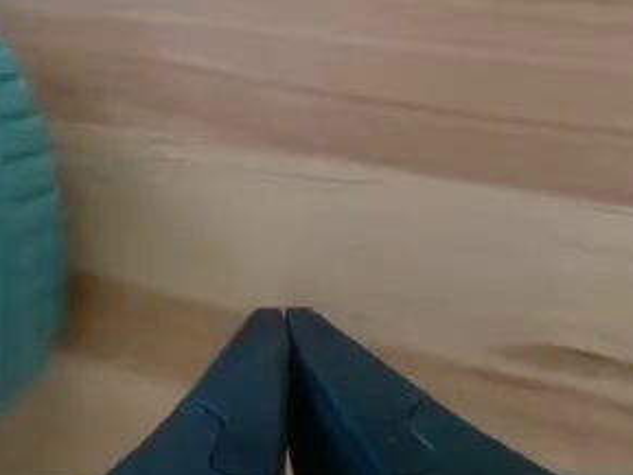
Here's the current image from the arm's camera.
Operator: Measure how far the point at (x=577, y=375) and the point at (x=90, y=93) are from each other. (in cm) Number only.
Robot: 8.5
Operator: Along the viewing direction, how far away is the point at (x=577, y=375)? (in cm) Number only.
Robot: 10.6
Operator: Check whether the distance from the camera to the point at (x=397, y=268) is below 7 centimetres.
Robot: No.
Operator: How far is the point at (x=84, y=14) from me, looking through this camera? (in cm) Number only.
Robot: 10.6
